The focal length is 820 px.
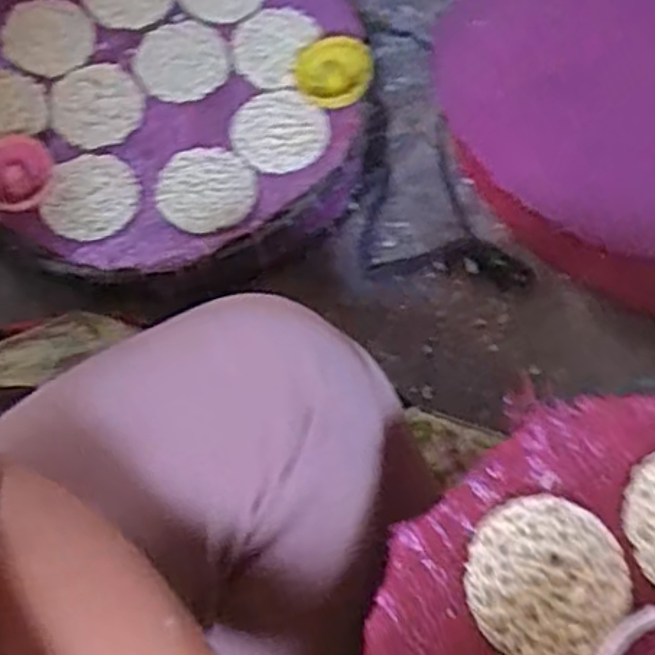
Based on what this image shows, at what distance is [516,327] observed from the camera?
67.3 cm

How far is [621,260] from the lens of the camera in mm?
696

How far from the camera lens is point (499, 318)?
67.7 centimetres

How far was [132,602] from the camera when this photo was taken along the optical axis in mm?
332

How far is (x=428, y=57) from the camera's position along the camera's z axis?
0.76 meters

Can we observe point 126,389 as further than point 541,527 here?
Yes

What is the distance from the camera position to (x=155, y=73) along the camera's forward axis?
0.68 m

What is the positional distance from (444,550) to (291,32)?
47.5cm

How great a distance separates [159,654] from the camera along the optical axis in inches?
12.81

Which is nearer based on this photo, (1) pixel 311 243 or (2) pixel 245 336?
(2) pixel 245 336

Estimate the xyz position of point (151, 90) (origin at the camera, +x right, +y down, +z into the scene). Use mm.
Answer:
(-148, -198, 679)

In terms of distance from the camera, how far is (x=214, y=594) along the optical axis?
417 millimetres

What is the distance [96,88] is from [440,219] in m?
0.31

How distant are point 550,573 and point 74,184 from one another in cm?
46.0

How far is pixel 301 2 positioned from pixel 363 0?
0.253 feet

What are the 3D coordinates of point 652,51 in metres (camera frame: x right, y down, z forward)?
(0.287, -0.244, 0.746)

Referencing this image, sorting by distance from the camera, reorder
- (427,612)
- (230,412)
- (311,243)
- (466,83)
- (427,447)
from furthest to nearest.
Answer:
(466,83), (311,243), (427,447), (230,412), (427,612)

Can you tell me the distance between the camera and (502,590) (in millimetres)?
384

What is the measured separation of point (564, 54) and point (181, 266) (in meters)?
0.41

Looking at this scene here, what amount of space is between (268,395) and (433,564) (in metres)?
0.13

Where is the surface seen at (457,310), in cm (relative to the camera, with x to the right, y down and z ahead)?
(10.6, -1.4, 67.9)

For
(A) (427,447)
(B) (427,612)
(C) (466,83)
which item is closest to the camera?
(B) (427,612)
